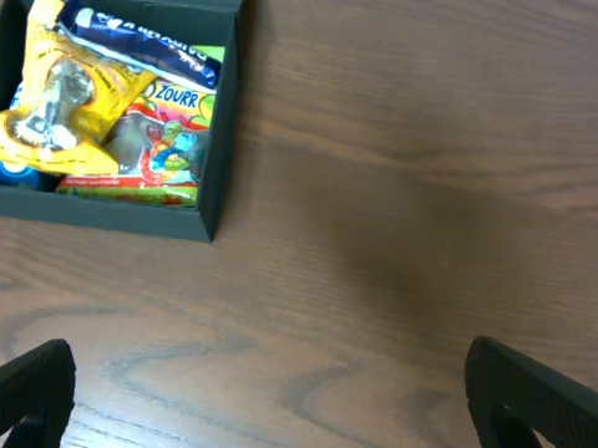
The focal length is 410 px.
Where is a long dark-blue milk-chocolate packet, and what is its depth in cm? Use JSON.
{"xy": [125, 41], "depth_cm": 33.5}
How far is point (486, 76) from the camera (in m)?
0.41
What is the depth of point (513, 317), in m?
0.33
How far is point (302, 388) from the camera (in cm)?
31.4
